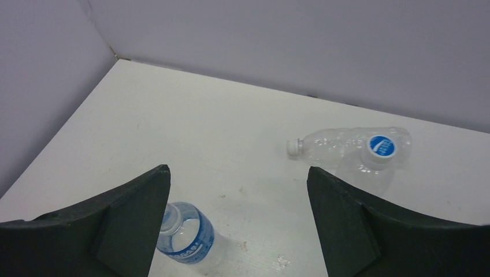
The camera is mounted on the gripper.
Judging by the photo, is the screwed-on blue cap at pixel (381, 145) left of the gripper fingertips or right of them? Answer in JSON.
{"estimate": "right"}
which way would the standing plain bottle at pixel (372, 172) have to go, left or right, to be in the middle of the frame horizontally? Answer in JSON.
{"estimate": "left"}
